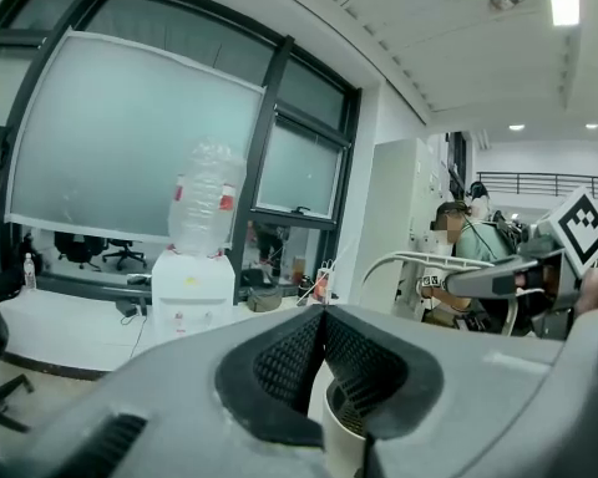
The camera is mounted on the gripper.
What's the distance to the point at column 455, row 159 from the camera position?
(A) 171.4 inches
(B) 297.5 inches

(A) 171.4 inches

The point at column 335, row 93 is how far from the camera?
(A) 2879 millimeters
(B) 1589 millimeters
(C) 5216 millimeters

(B) 1589 millimeters

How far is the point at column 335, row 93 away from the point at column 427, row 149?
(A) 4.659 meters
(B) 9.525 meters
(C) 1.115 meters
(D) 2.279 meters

(C) 1.115 meters

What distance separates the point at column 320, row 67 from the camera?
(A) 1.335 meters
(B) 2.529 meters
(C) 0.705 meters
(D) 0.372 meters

(A) 1.335 meters

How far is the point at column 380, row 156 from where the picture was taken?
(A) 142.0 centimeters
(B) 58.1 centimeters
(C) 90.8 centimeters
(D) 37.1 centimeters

(A) 142.0 centimeters

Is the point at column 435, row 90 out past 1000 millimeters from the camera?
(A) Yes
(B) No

(A) Yes

